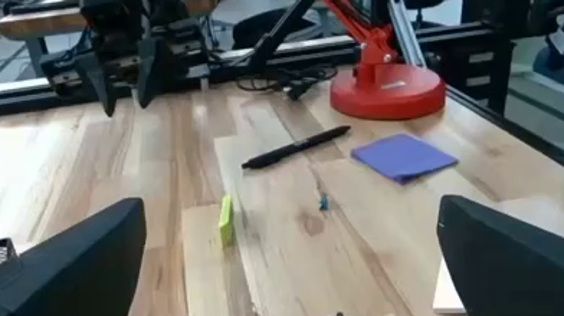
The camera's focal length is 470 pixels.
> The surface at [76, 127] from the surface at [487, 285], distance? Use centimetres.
roughly 63.6 cm
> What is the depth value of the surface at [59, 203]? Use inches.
That's 18.1 in.
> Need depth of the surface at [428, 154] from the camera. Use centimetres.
I'd estimate 49.4 cm.
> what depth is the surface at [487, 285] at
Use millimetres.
Looks like 92 mm.
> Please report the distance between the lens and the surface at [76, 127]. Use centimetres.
About 63.3 cm from the camera.
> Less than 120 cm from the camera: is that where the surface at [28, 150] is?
Yes.
